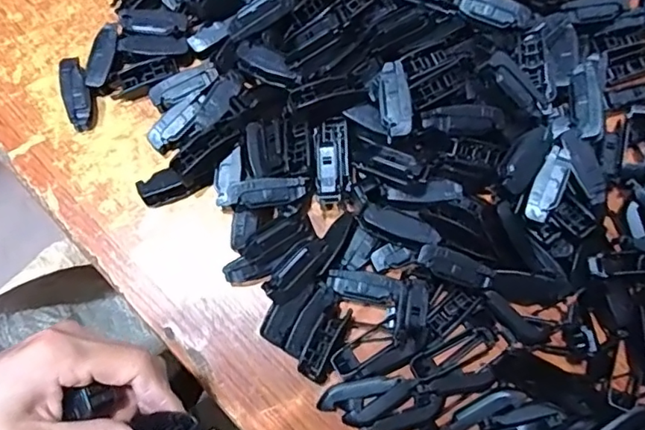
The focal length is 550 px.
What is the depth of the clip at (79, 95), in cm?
38.0
